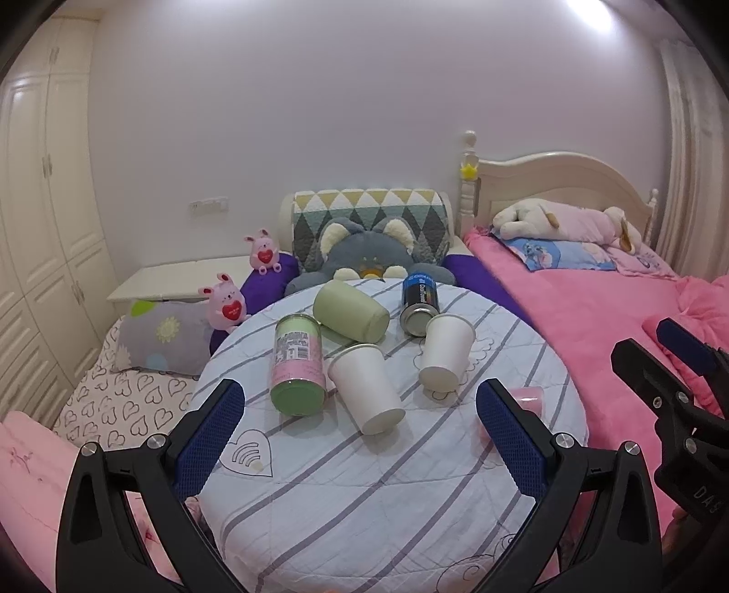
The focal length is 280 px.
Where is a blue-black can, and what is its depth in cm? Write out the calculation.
Location: (421, 307)
Edge pixels: (403, 303), (439, 306)
Span in pixels = √((439 - 403)² + (306 - 303)²) = 36 px
Actual span ≈ 5.5 cm
Distance = focal length · actual span / span in pixels = 280 · 5.5 / 36 = 42.8 cm
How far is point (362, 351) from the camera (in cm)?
31.2
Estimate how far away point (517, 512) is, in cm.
17.7
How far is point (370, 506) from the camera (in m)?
0.21
